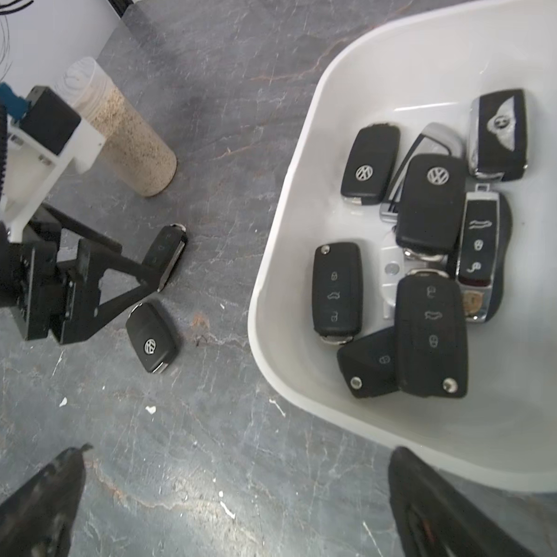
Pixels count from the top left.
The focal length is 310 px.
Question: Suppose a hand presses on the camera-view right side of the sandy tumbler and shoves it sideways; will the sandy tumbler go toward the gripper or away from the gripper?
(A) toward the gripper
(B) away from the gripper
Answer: B

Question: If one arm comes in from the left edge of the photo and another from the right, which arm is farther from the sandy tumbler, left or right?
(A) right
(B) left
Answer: A

